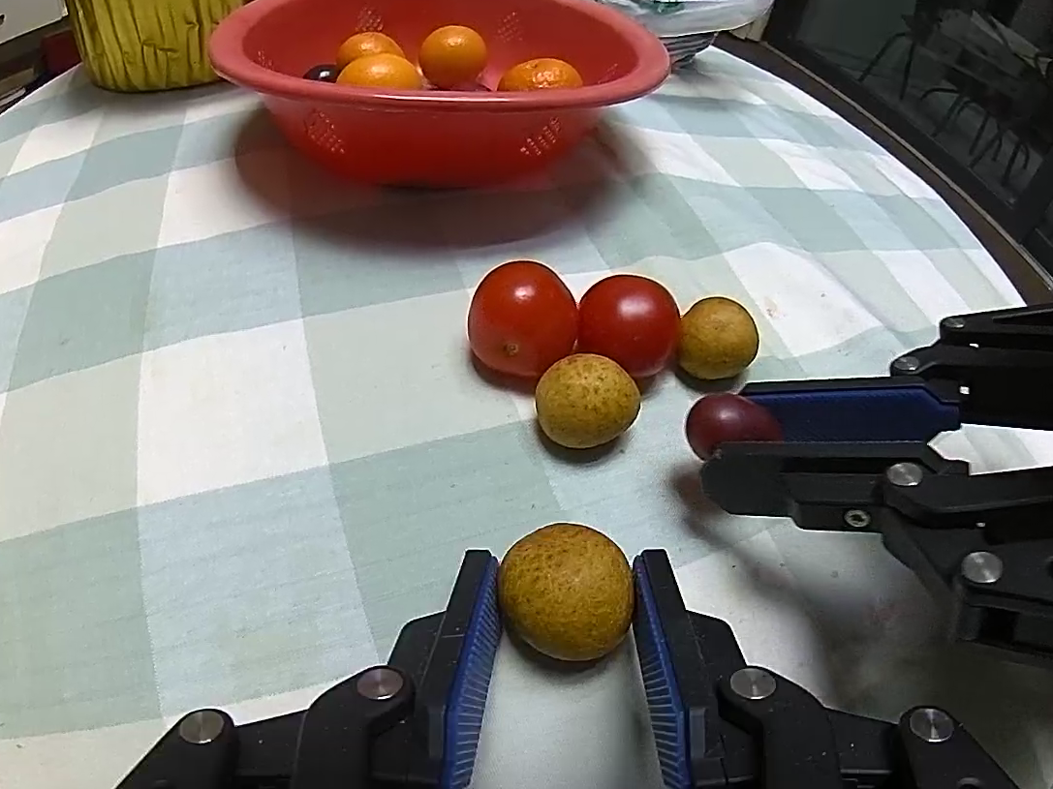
(1) How wide should I open the fingers to get around the speckled tan round fruit @ column 563, row 586?
Solution: Around 0.026 metres across.
(2) Can you tell how far the speckled tan round fruit @ column 563, row 586 is from the camera?
Solution: Estimated at 0.106 metres.
(3) quick check: the dark fruit @ column 725, row 415 or the red bowl closer to cam?
Solution: The closer one is the dark fruit.
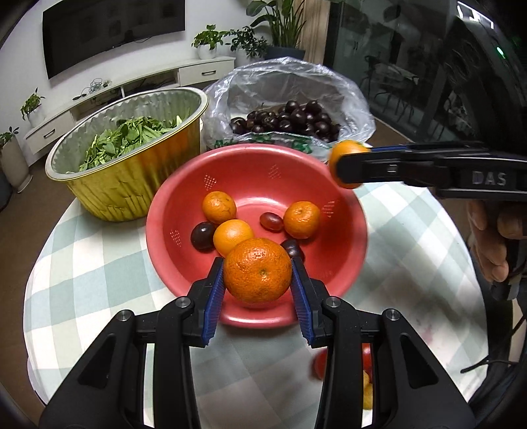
(4) How wide should I open the fingers to get around the small orange @ column 302, row 215?
Solution: Around 0.037 metres across.
(5) Can you tell how far the dark fruit @ column 202, row 234 is from the camera?
Solution: Estimated at 0.187 metres.
(6) quick check: the small orange @ column 302, row 215 or the red bowl closer to cam?
Solution: The closer one is the small orange.
